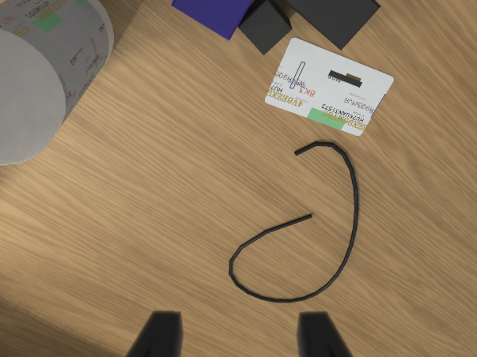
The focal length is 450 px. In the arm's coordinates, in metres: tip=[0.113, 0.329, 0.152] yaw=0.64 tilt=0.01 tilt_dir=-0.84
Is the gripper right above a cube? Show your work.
Cube: at (265, 23)
Spot straight below the gripper: (242, 23)
Offset right in the picture ≈ 0.015 m
Offset up in the picture ≈ 0.000 m
Picture right, in the arm's axes = (cos(yaw), sin(yaw)) = (cos(0.64), sin(0.64)) = (0.802, 0.597)
Picture up, in the arm's axes = (-sin(yaw), cos(yaw)) = (-0.597, 0.802)
Move = offset right · picture right + offset up · picture up = 0.015 · (0.802, 0.597) + 0.000 · (-0.597, 0.802) = (0.012, 0.009) m
Target = tip + move = (0.113, 0.329) + (0.012, 0.009) = (0.125, 0.338) m
Distance to move = √(0.012² + 0.009²) = 0.015 m
Lined up (within 0.02 m)? 0.015 < 0.02, so yes
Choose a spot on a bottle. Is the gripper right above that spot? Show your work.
Bottle: at (28, 73)
Spot straight below the gripper: (242, 23)
Offset right in the picture ≈ -0.098 m
Offset up in the picture ≈ 0.004 m
Picture right, in the arm's axes = (cos(yaw), sin(yaw)) = (cos(0.64), sin(0.64)) = (0.802, 0.597)
Picture up, in the arm's axes = (-sin(yaw), cos(yaw)) = (-0.597, 0.802)
Move = offset right · picture right + offset up · picture up = -0.098 · (0.802, 0.597) + 0.004 · (-0.597, 0.802) = (-0.081, -0.055) m
Target = tip + move = (0.113, 0.329) + (-0.081, -0.055) = (0.032, 0.274) m
Distance to move = √((-0.081)² + (-0.055)²) = 0.098 m
Lined up (within 0.02 m)? 0.098 ≥ 0.02, so no
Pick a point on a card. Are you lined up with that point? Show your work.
Card: at (327, 87)
Spot straight below the gripper: (242, 23)
Offset right in the picture ≈ 0.066 m
Offset up in the picture ≈ -0.053 m
Picture right, in the arm's axes = (cos(yaw), sin(yaw)) = (cos(0.64), sin(0.64)) = (0.802, 0.597)
Picture up, in the arm's axes = (-sin(yaw), cos(yaw)) = (-0.597, 0.802)
Move = offset right · picture right + offset up · picture up = 0.066 · (0.802, 0.597) + (-0.053) · (-0.597, 0.802) = (0.085, -0.003) m
Target = tip + move = (0.113, 0.329) + (0.085, -0.003) = (0.198, 0.326) m
Distance to move = √(0.085² + (-0.003)²) = 0.085 m
Lined up (within 0.02 m)? 0.085 ≥ 0.02, so no
